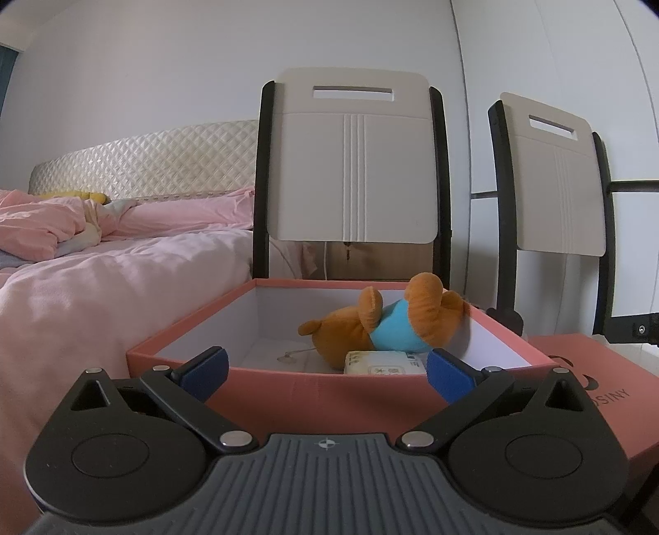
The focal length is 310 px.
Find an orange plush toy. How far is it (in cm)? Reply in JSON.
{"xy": [422, 322], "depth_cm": 31.3}
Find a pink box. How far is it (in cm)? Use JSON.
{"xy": [268, 394], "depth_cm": 16.8}
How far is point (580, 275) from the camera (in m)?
0.627
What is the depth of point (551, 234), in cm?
49.1
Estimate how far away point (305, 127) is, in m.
0.496
